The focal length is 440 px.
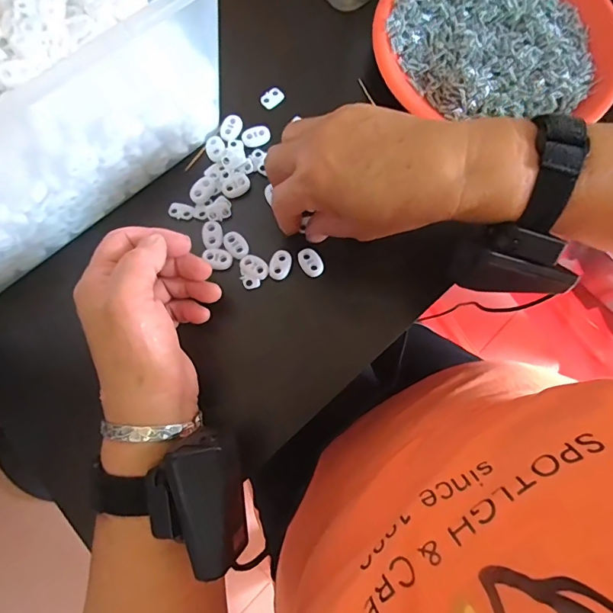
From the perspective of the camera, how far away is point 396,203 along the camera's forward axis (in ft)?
0.81

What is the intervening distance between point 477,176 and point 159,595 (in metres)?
0.28

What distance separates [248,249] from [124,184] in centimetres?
10.3

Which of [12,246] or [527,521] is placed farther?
[12,246]

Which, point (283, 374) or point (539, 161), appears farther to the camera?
point (283, 374)

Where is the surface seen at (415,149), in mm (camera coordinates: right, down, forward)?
(60, -86, 239)

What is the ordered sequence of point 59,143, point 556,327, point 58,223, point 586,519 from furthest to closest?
point 556,327
point 58,223
point 59,143
point 586,519

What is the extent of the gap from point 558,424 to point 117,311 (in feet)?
0.75

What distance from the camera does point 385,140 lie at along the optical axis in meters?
0.25

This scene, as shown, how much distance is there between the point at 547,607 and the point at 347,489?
6.97 inches

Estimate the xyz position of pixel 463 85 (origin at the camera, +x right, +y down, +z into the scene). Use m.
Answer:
(0.125, -0.175, 0.349)

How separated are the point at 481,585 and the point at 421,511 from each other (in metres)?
0.04

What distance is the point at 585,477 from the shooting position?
18.5 cm

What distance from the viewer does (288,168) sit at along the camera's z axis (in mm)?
283

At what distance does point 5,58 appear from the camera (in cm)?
27.0

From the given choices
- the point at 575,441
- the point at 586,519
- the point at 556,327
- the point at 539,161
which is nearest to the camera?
the point at 586,519

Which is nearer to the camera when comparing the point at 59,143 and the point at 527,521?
the point at 527,521

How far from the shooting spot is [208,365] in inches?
12.63

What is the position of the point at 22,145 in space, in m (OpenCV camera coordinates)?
(-0.175, -0.099, 0.271)

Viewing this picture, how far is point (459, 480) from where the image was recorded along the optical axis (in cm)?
22.4

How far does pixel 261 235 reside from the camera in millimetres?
334

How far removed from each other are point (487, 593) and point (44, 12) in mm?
394

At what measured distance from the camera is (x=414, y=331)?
554 millimetres
